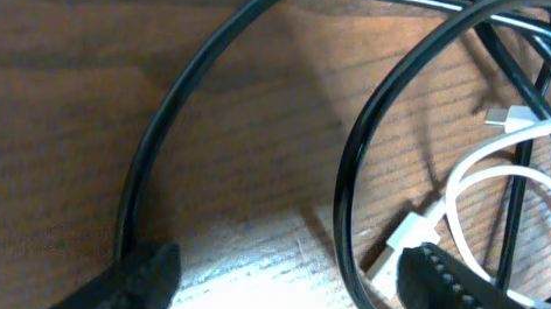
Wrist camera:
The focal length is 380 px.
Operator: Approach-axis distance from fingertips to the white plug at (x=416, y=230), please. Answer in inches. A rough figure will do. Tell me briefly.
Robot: Close to 1 inch.
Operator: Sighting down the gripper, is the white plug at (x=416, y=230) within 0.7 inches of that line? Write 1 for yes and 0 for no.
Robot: 0
